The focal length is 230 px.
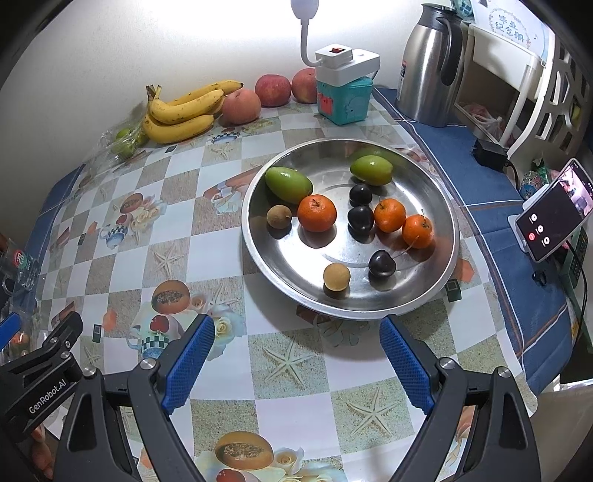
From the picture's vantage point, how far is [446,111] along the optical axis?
0.318 metres

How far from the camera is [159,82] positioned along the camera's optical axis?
342 mm

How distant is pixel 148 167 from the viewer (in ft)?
1.101

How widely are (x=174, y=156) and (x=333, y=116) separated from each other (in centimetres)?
28.6

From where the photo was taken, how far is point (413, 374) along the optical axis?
69 mm

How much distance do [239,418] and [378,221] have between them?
236 mm

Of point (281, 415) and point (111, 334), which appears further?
point (111, 334)

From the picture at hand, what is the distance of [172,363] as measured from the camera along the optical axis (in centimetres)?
6.9

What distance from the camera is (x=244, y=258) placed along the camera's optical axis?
23.8cm

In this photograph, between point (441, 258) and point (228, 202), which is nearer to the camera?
point (441, 258)

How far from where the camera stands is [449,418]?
41 mm

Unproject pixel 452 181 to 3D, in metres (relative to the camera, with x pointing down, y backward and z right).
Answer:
(-0.111, -0.272, 0.239)

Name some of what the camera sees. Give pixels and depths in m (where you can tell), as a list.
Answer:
- lamp (345,96): 0.289 m
- phone (552,215)
- steel bowl (259,208): 0.242 m
- steel flask (430,63)

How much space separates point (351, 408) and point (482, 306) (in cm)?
18.1

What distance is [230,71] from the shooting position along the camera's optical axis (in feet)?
1.200

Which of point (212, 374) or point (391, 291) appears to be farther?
point (391, 291)

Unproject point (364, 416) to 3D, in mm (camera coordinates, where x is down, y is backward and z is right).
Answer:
(142, -155, 61)

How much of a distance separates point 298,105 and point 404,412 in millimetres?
512
